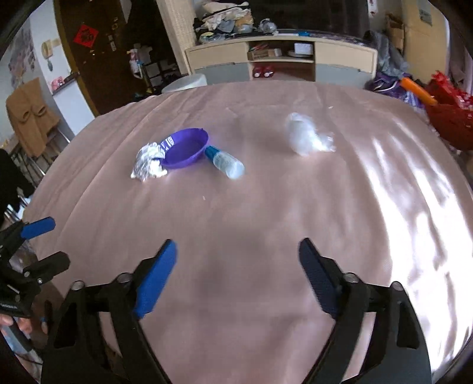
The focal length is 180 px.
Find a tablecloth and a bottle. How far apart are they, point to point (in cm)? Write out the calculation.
Tablecloth: pixel (266, 221), depth ≈ 14.6 cm
Bottle: pixel (226, 162), depth ≈ 17.8 cm
Offset across the image ≈ 6.4 cm
Depth offset = 17.8 - 14.6 = 3.2 cm
Total distance = √(offset across the image² + depth offset²) = √(6.4² + 3.2²) = 7.2 cm
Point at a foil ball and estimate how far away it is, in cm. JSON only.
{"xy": [148, 161], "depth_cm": 18.5}
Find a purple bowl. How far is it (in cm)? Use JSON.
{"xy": [186, 147], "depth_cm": 23.2}
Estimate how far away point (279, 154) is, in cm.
19.3
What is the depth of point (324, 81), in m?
1.031
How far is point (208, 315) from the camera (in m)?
0.106
